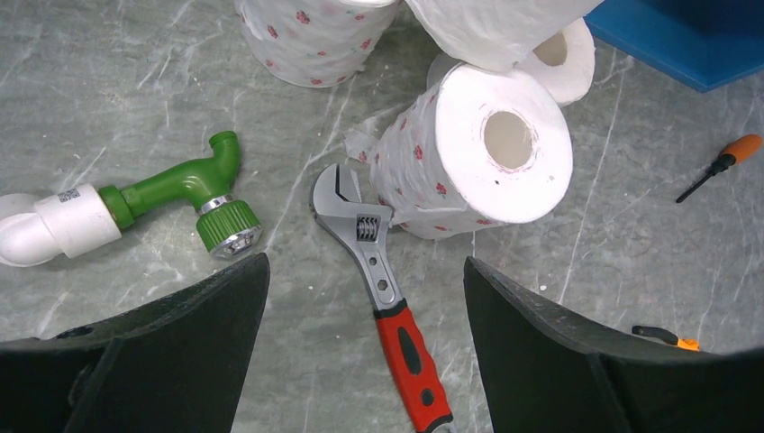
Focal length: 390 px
the red-handled wrench located at (357, 221) lateral displacement from the fingertips (mm; positive means left): 14
lateral correction for the green pipe fitting located at (197, 180): left
the red-handled wrench located at (357, 221) forward offset from fingertips along the gripper's pointing direction (mm): 115
TCP to the green pipe fitting located at (197, 180) along tool axis (mm): 102
